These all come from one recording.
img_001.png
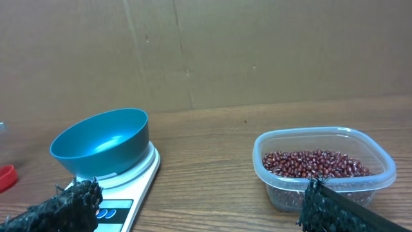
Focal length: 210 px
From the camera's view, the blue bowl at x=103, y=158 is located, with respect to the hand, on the left.
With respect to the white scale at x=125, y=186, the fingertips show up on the right side of the frame.
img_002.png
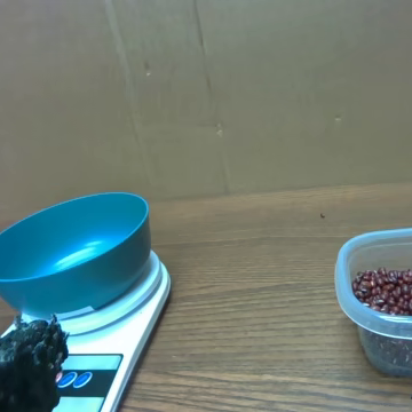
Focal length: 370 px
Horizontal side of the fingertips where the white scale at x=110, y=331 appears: left
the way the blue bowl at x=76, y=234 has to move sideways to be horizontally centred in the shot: right.
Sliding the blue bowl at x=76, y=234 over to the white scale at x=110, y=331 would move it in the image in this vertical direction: down.
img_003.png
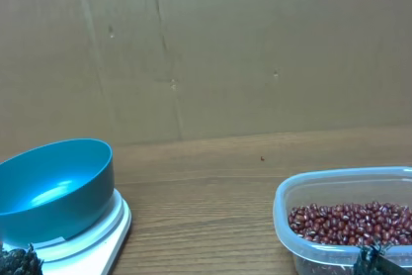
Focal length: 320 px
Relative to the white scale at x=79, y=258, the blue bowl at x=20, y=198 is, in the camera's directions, 105mm left, 54mm up and 72mm forward.
